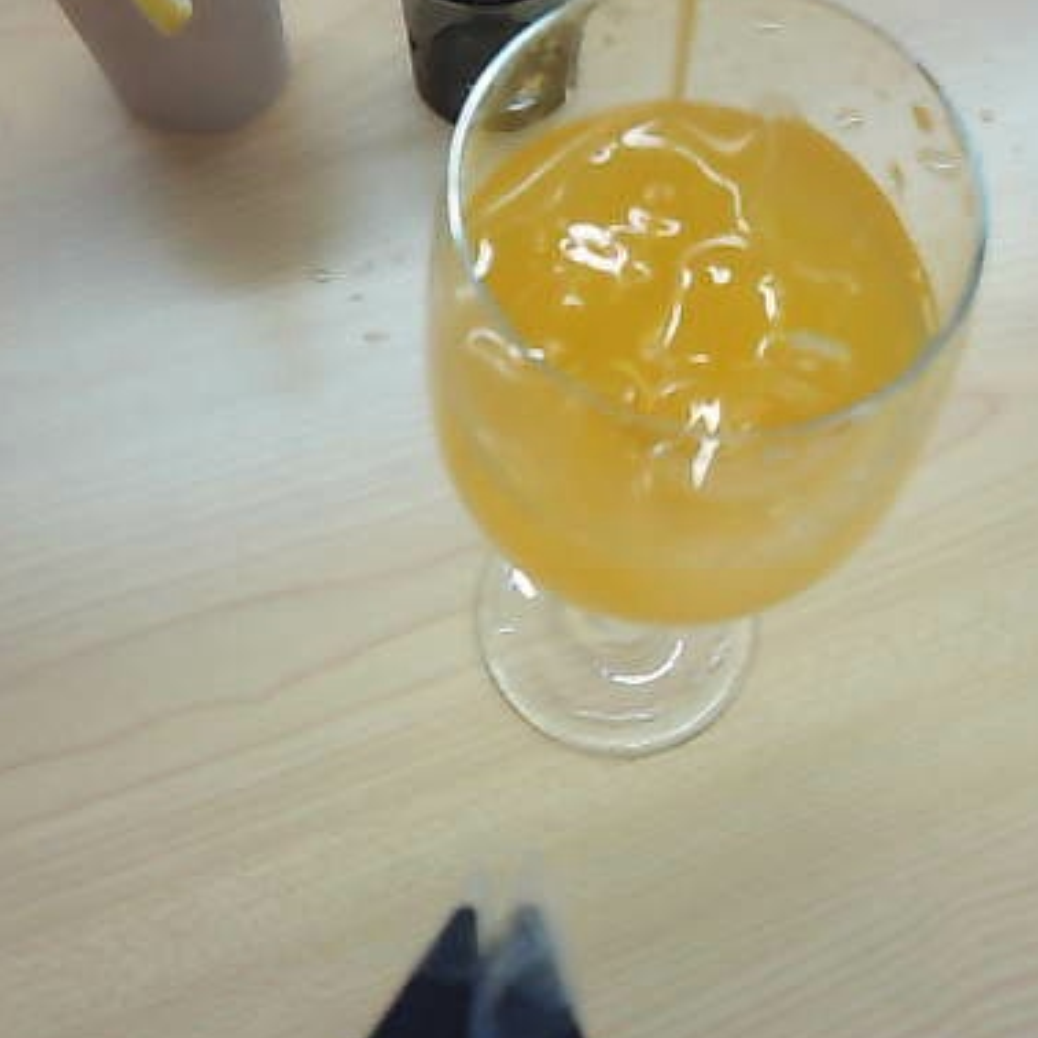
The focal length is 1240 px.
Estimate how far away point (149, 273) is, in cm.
36.3
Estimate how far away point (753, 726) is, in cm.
32.3
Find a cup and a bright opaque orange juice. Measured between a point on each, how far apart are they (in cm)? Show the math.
Cup: at (207, 75), depth: about 35.5 cm
Bright opaque orange juice: at (707, 281), depth: about 17.8 cm
Offset across the image: about 15.3 cm
Depth offset = 35.5 - 17.8 = 17.7 cm
Total distance = sqrt(offset across the image^2 + depth offset^2) = sqrt(15.3^2 + 17.7^2) = 23.4 cm
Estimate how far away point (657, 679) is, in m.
0.325
